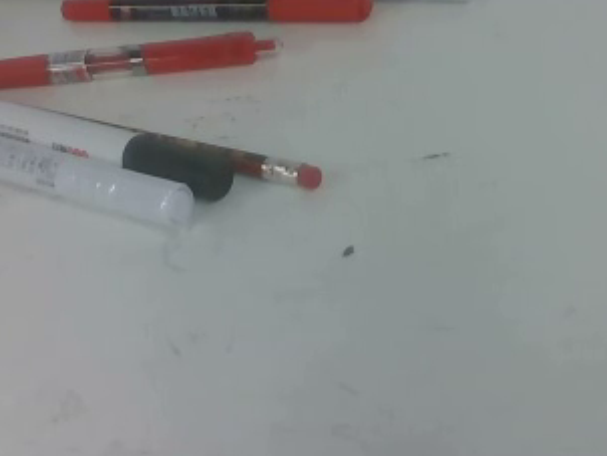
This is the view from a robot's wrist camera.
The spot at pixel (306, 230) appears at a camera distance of 0.379 m.
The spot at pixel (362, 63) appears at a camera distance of 0.443 m.
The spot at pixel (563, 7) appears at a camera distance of 0.436 m.
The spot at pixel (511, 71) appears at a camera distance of 0.415 m.
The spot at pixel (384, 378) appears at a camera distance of 0.325 m.
